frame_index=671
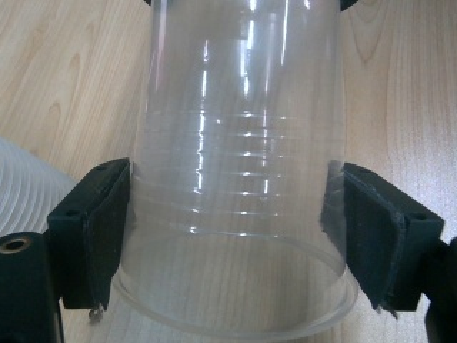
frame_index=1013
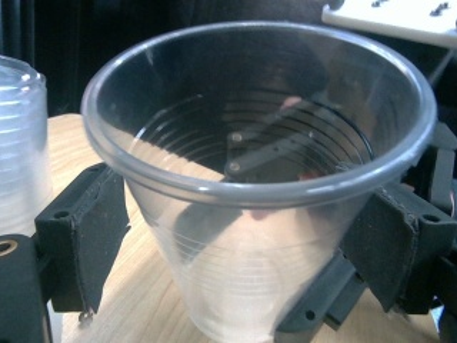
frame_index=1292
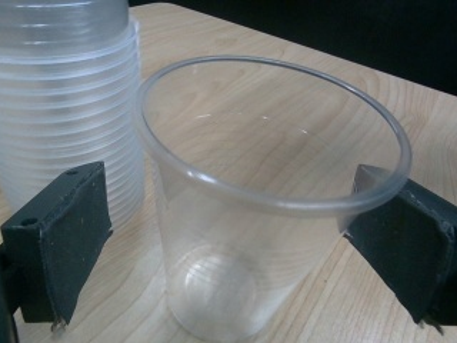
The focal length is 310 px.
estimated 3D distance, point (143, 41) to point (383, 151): 35.3 centimetres.
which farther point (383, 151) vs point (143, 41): Point (143, 41).
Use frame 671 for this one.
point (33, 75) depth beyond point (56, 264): 19.1 centimetres.
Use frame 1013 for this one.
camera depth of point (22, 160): 11.4 centimetres.
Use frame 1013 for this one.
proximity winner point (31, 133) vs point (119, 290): Point (31, 133).
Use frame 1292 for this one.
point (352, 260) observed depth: 16.8 centimetres.
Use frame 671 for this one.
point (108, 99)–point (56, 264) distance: 18.3 centimetres.
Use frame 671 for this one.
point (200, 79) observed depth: 9.0 centimetres.
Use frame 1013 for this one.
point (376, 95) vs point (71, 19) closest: Point (376, 95).
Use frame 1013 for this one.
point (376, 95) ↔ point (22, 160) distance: 12.6 centimetres.
